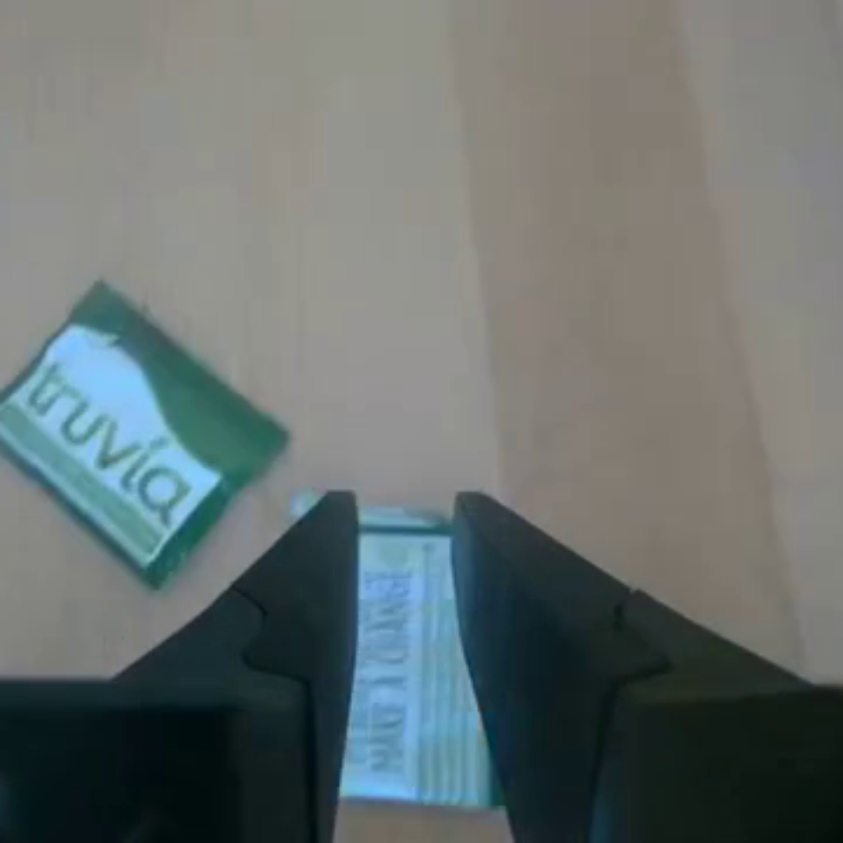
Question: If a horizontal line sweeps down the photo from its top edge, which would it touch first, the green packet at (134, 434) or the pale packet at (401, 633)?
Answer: the green packet

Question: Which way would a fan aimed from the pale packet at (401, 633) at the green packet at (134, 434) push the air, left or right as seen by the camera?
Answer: left

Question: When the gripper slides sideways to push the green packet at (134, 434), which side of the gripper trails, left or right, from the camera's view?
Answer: right

